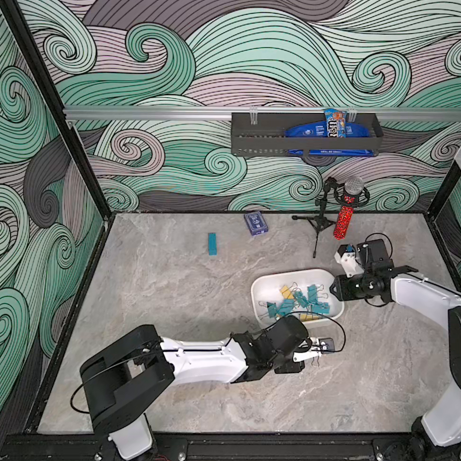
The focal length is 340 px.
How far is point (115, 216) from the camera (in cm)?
123.9
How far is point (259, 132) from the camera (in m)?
0.969
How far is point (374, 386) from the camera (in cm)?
85.1
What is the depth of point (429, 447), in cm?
64.6
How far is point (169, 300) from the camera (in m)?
1.009
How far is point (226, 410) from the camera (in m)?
0.816
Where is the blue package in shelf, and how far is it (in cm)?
(311, 129), 94.7 cm
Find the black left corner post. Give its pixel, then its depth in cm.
(62, 110), 95.0 cm
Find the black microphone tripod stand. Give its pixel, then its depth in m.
(332, 191), 0.980 m
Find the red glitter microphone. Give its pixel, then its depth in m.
(353, 188), 0.922 m
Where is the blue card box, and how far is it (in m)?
(256, 224), 1.183 m
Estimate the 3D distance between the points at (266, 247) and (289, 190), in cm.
23.0
